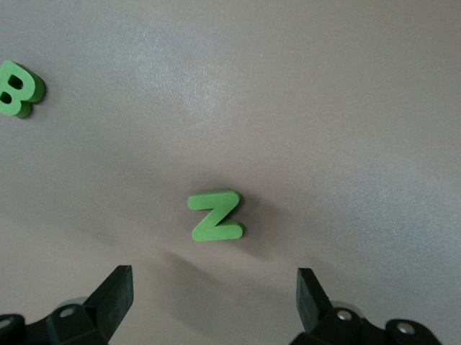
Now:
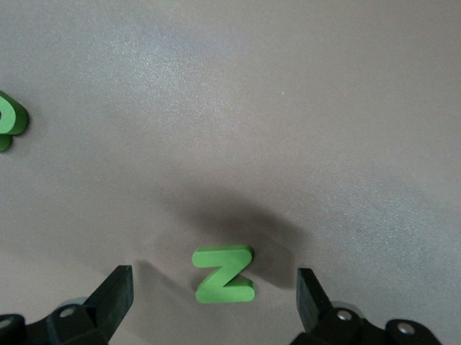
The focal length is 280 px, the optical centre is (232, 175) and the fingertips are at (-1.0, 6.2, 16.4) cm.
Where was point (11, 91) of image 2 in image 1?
[30, 64]
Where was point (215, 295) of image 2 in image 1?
[208, 233]
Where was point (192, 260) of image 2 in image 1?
[188, 204]
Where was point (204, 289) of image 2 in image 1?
[198, 228]
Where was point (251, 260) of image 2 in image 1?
[238, 202]
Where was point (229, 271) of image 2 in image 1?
[220, 211]
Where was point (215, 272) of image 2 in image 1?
[208, 213]
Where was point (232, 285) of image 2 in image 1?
[223, 225]
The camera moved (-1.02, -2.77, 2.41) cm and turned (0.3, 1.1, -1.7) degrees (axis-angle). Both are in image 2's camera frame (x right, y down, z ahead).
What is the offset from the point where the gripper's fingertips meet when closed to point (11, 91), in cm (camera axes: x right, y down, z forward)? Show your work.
Match in image 1: (30, 64)
Lens distortion: small
With the camera's turn undone = (30, 64) rotated by (-0.3, -1.1, 1.7) degrees = (26, 58)
Disparity in y = 58 - 91 = -33 px
Pixels from centre = 58 - 175 = -117 px
Depth = (focal length × move down - pixels from centre × move ahead) / disparity = (280 × (-2.77) - (-117) × 2.41) / (-33) = (-775.6 - (-281.97)) / (-33) = -493.63 / (-33) = 15.0 cm
Right of the camera ≈ -12.0 cm
Down from the camera ≈ -4.6 cm
Offset = (right, down, depth) - fingertips = (-12.0, -4.6, 15.0) - (-1.0, 6.2, 16.4) = (-11.0, -10.8, -1.4) cm
Between the fingers? no
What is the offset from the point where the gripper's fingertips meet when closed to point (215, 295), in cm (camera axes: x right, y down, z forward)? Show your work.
Match in image 1: (208, 233)
Lens distortion: small
With the camera's turn undone = (208, 233) rotated by (-0.3, -1.1, 1.7) degrees = (201, 234)
Disparity in y = 234 - 295 = -61 px
Pixels from centre = 234 - 175 = 59 px
Depth = (focal length × move down - pixels from centre × move ahead) / disparity = (280 × (-2.77) - 59 × 2.41) / (-61) = (-775.6 - 142.19) / (-61) = -917.79 / (-61) = 15.0 cm
Right of the camera = (x - centre x) × depth / focal length = (215 - 232) × 15.0 / 280 = -0.9 cm
Down from the camera = (y - centre y) × depth / focal length = (295 - 175) × 15.0 / 280 = 6.4 cm
Offset = (right, down, depth) - fingertips = (-0.9, 6.4, 15.0) - (-1.0, 6.2, 16.4) = (0.1, 0.2, -1.4) cm
Between the fingers? yes
